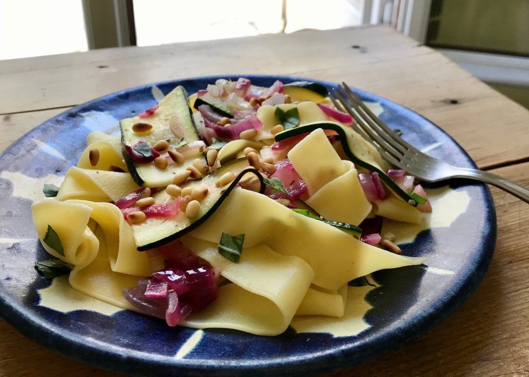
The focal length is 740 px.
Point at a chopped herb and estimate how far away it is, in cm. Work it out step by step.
Pixel: (333, 223)
Opposite edges: (292, 208), (361, 234)
Span in pixels = √((361 − 292)² + (234 − 208)²) = 74 px
Actual span ≈ 3.2 cm
Distance = focal length × actual span / span in pixels = 740 × 3.2 / 74 = 32.0 cm
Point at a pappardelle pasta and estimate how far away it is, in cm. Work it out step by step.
Pixel: (228, 211)
Opposite edges: (35, 223), (425, 195)
Span in pixels = √((425 − 35)² + (223 − 195)²) = 391 px
Actual span ≈ 17.4 cm
Distance = focal length × actual span / span in pixels = 740 × 17.4 / 391 = 32.9 cm
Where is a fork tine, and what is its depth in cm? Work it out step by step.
Pixel: (379, 123)
Opposite edges: (341, 85), (417, 151)
Span in pixels = √((417 − 341)² + (151 − 85)²) = 101 px
Actual span ≈ 5.4 cm
Distance = focal length × actual span / span in pixels = 740 × 5.4 / 101 = 39.6 cm
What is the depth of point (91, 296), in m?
0.30
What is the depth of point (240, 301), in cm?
30.2
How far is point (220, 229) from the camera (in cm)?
31.8
